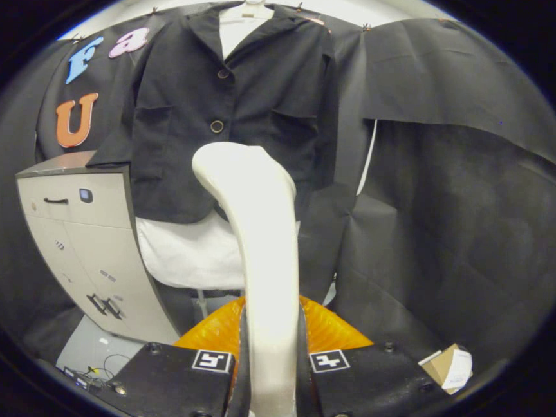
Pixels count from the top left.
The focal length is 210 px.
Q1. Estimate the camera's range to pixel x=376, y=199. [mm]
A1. It's 916 mm away.

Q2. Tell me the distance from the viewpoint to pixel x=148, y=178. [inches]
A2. About 12.4 in from the camera.

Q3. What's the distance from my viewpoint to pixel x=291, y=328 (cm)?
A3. I'd say 9.4 cm.

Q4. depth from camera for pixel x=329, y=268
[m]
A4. 1.106 m or so.

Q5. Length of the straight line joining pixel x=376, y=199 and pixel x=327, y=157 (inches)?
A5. About 21.1 in, straight-line.

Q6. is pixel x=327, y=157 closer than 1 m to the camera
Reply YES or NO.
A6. YES.

